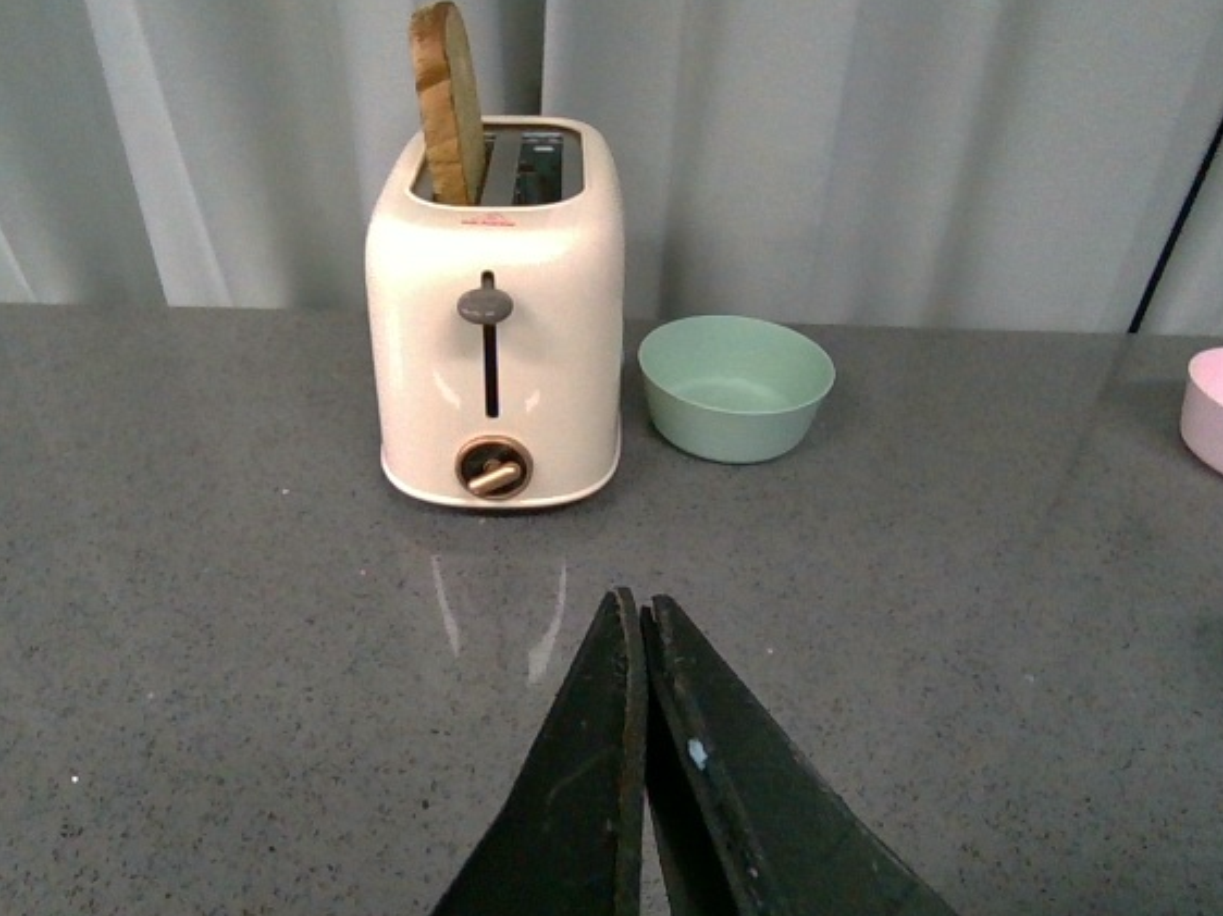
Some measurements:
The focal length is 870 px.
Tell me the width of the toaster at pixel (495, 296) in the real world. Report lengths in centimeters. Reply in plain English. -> The toaster at pixel (495, 296) has a width of 12.3 cm.
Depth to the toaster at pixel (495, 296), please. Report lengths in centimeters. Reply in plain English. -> The depth of the toaster at pixel (495, 296) is 38.2 cm.
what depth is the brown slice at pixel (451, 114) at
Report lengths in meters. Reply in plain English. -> From where the picture was taken, the brown slice at pixel (451, 114) is about 0.430 m away.
